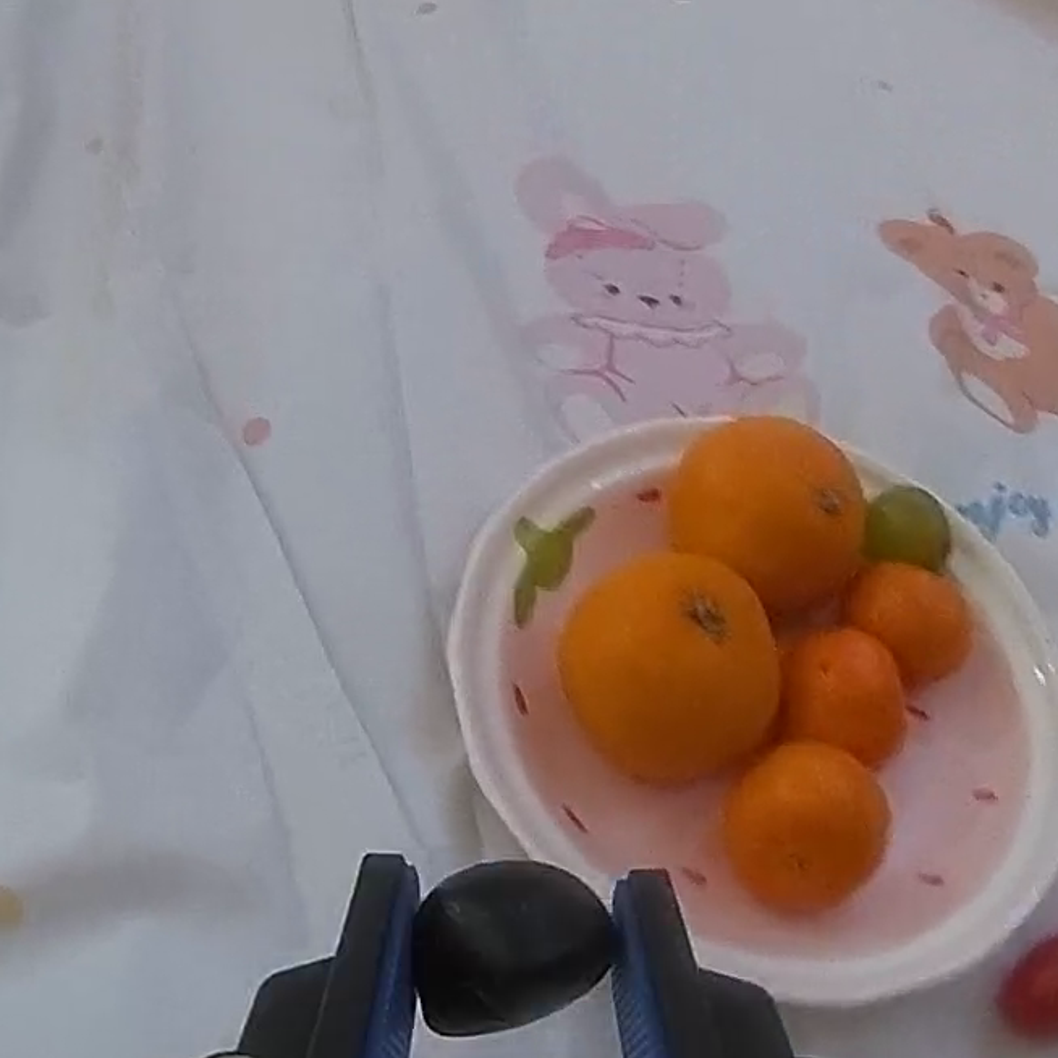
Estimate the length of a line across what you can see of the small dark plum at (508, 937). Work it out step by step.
Physical size ≈ 2.0 cm
Opposite edges: (494, 862), (526, 1024)
Apparent size = √((526 − 494)² + (1024 − 862)²) = 165 px
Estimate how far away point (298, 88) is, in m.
0.398
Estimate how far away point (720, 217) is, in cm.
40.5
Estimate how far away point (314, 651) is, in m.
0.273
